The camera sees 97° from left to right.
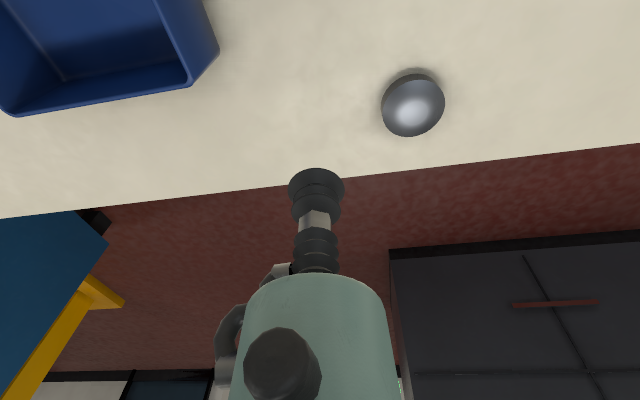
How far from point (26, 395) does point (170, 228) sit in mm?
1372

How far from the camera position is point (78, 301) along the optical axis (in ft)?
6.94

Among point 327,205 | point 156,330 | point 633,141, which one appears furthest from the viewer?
point 156,330

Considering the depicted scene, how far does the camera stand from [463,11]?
0.908 ft

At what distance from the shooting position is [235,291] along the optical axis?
7.149 feet

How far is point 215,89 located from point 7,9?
0.662 feet

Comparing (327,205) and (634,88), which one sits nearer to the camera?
(327,205)

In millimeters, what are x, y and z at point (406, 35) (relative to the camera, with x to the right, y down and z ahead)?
(88, -168, 292)

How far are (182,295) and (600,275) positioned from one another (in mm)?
2636

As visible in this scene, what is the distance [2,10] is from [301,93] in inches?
11.82

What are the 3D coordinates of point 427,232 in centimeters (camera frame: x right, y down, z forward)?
(61.4, 18.6, 163.4)

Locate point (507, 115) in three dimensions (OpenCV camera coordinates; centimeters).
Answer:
(22.8, -10.3, 34.8)

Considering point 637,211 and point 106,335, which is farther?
point 106,335

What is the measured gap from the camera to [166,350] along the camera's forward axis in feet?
10.26

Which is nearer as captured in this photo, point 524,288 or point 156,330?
point 524,288

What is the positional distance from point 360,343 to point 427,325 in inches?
60.63

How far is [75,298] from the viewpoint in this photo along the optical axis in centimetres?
209.6

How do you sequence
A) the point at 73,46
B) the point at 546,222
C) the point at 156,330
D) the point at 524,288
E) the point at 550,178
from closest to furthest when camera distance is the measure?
the point at 73,46 < the point at 550,178 < the point at 524,288 < the point at 546,222 < the point at 156,330

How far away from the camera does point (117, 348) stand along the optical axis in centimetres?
313.8

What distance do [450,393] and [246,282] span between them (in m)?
1.42

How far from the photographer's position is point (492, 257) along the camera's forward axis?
1.59m

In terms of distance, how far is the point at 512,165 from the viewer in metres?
1.30

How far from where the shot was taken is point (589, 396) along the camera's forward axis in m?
1.10
